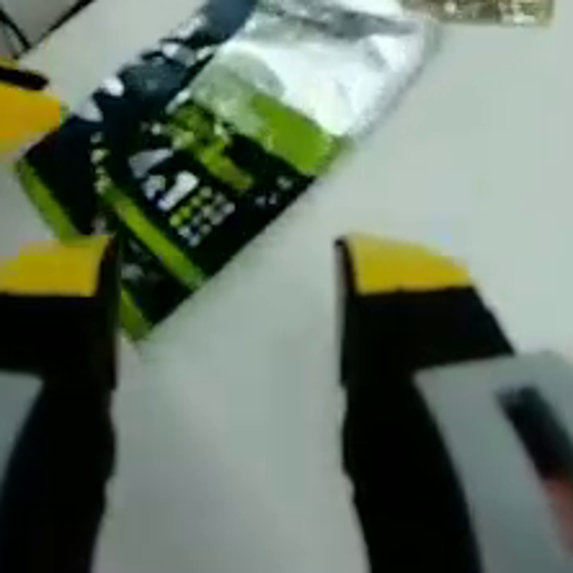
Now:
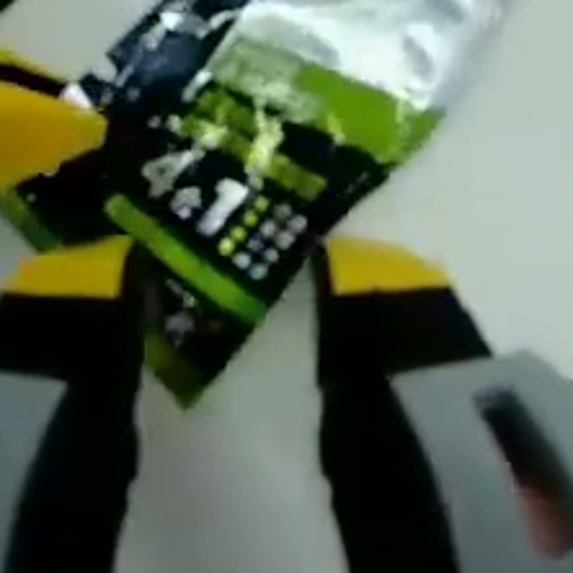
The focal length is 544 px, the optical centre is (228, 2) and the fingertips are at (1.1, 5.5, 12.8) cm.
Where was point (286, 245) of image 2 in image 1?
[217, 222]
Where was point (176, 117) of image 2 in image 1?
[159, 124]
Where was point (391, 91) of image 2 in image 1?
[316, 120]
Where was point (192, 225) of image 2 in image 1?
[154, 203]
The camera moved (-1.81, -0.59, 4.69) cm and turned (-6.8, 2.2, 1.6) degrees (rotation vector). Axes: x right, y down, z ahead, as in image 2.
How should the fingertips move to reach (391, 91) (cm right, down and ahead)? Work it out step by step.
Match in image 1: (316, 120)
Lens distortion: small
Corrected for the turn = (316, 120) rotated by (6.8, -2.2, -1.6) degrees = (296, 51)
Parallax in x = 296 - 391 = -95 px
Pixels from centre = 296 - 228 = 68 px
Depth = (focal length * move right - pixels from centre * move ahead) / parallax = (544 * (-1.81) - 68 * 4.69) / (-95) = (-984.64 - 318.92) / (-95) = -1303.56 / (-95) = 13.7 cm
Right of the camera ~ 4.3 cm
Down from the camera ~ 2.3 cm
From the fingertips = (right, down, depth) - fingertips = (4.3, 2.3, 13.7) - (1.1, 5.5, 12.8) = (3.2, -3.2, 0.9) cm
Between the fingers? no
